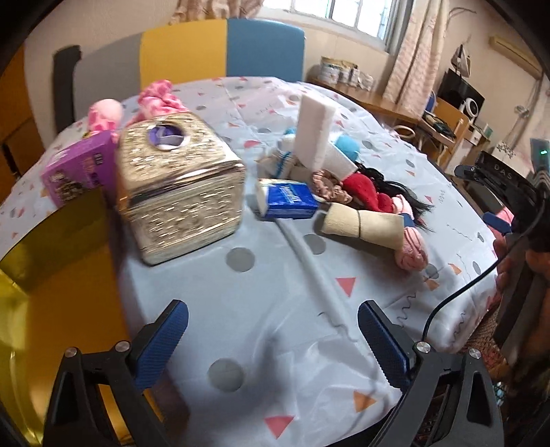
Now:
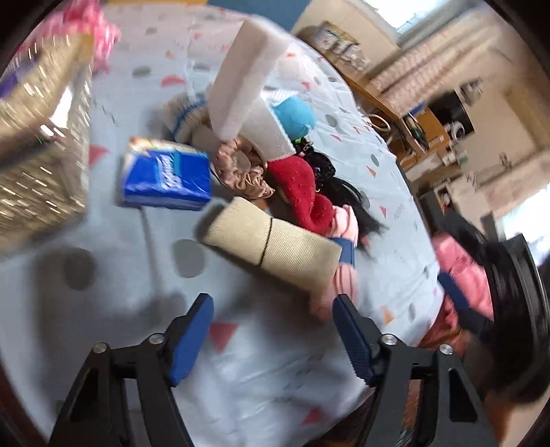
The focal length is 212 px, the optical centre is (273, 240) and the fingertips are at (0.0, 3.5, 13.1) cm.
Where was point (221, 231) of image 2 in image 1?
[331, 222]
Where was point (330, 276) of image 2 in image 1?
[402, 234]
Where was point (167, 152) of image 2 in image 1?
[283, 183]
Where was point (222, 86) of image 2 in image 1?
[305, 140]
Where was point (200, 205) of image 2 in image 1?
[312, 213]
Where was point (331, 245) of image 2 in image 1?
[397, 216]
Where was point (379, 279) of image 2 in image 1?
[441, 243]
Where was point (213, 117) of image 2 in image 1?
[303, 160]
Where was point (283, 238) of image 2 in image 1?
[368, 218]
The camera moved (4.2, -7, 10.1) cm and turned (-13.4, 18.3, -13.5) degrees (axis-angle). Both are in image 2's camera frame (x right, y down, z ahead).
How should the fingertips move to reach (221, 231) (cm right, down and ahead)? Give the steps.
Same point in image 1: (331, 222)
Lens distortion: small
Without the rotation = (331, 222) rotated by (13.4, -18.3, 13.5) degrees = (272, 178)
Disparity in y = 178 - 231 = -53 px
Pixels from centre = 178 - 240 = -62 px
Depth = (focal length * move down - pixels from centre * move ahead) / disparity = (212 * (-7) - (-62) * 10.1) / (-53) = (-1484 - (-626.2)) / (-53) = -857.8 / (-53) = 16.2 cm
Right of the camera = (x - centre x) * depth / focal length = (221 - 273) * 16.2 / 212 = -4.0 cm
Down from the camera = (y - centre y) * depth / focal length = (231 - 240) * 16.2 / 212 = -0.7 cm
Offset = (right, down, depth) - fingertips = (-4.0, -0.7, 16.2) - (0.0, 3.5, 13.1) = (-4.0, -4.2, 3.1) cm
Between the fingers? no
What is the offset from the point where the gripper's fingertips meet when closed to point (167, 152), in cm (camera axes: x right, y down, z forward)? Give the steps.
Same point in image 1: (283, 183)
Lens distortion: too large to triangulate
Depth ≈ 14.7 cm
Right of the camera ≈ -8.6 cm
Down from the camera ≈ -7.2 cm
Offset = (right, down, depth) - fingertips = (-8.6, -7.2, 14.7) - (0.0, 3.5, 13.1) = (-8.6, -10.7, 1.6) cm
Between the fingers? no
